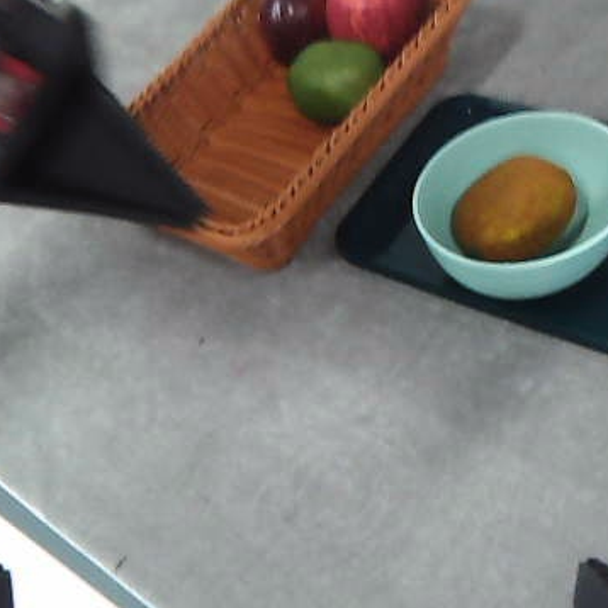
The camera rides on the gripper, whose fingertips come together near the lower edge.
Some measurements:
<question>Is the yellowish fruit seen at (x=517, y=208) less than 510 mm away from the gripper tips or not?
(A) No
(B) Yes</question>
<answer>B</answer>
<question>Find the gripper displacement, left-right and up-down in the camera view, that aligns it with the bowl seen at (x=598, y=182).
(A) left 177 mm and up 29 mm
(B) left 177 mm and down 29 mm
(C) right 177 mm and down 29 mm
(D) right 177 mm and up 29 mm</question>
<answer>D</answer>
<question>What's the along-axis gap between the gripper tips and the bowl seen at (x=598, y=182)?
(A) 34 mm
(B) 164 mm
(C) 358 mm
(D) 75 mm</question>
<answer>C</answer>
